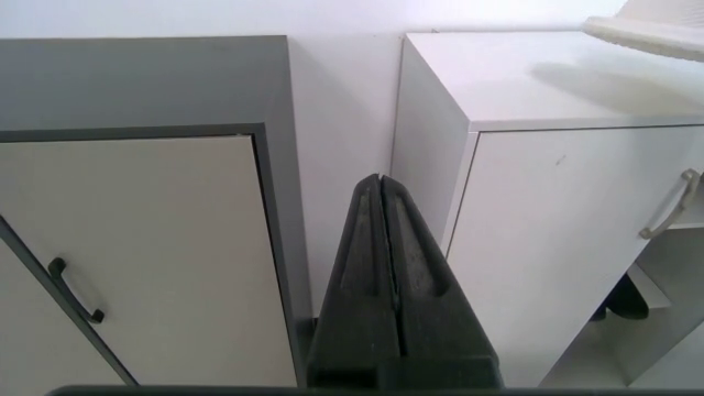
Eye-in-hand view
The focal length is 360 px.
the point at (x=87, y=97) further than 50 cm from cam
no
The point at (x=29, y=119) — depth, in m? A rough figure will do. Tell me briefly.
The z-distance from the camera to the point at (x=29, y=119) is 0.34 m.
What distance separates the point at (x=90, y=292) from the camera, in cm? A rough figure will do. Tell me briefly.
The camera sees the point at (x=90, y=292) at a depth of 42 cm.
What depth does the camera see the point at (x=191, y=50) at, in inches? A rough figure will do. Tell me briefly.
The point at (x=191, y=50) has a depth from the camera of 19 in.
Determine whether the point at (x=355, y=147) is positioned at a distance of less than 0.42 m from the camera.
no
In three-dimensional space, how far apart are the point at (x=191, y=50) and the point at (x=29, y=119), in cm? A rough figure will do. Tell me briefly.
Between the point at (x=191, y=50) and the point at (x=29, y=119), the distance is 21 cm.
